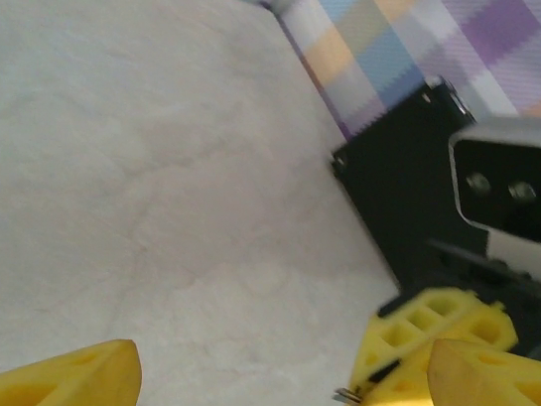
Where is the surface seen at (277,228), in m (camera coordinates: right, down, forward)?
(0.009, 0.033, 0.491)

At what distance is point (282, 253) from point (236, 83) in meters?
0.278

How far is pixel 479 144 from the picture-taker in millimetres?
145

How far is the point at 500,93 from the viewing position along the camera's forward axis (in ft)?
2.044

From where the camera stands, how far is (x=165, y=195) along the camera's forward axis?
0.407 meters

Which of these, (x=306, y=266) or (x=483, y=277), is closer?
(x=483, y=277)

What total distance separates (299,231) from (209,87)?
23.5 centimetres

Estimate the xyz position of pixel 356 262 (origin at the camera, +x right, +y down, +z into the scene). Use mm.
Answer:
(127, 87, 565)

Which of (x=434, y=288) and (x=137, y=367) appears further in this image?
(x=434, y=288)

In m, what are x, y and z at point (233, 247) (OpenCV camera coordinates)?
(-0.040, 0.049, 0.431)

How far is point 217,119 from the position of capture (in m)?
0.523

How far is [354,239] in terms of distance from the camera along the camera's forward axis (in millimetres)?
592

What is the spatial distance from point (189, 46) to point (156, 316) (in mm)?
396

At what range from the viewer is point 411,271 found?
1.898ft

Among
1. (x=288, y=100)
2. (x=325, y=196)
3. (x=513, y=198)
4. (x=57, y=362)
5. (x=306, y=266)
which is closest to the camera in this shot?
(x=57, y=362)

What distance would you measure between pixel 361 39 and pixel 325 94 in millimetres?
128

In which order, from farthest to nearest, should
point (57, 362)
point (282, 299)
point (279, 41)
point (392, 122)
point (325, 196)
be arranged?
point (279, 41) > point (325, 196) > point (392, 122) > point (282, 299) > point (57, 362)

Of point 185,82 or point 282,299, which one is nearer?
point 282,299

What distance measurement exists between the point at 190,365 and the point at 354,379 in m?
0.240

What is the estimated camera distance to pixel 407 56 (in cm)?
71.1

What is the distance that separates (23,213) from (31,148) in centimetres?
6.5

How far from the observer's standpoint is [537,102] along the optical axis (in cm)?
59.3

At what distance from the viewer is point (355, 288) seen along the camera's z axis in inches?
21.00
